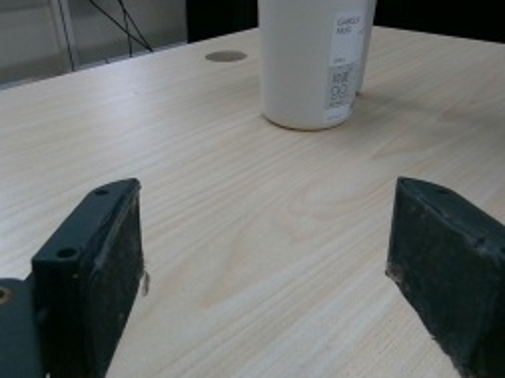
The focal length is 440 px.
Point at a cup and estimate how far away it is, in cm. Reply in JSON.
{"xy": [312, 5], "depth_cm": 26.5}
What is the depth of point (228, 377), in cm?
14.5
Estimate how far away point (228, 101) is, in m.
0.371
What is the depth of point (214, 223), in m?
0.220
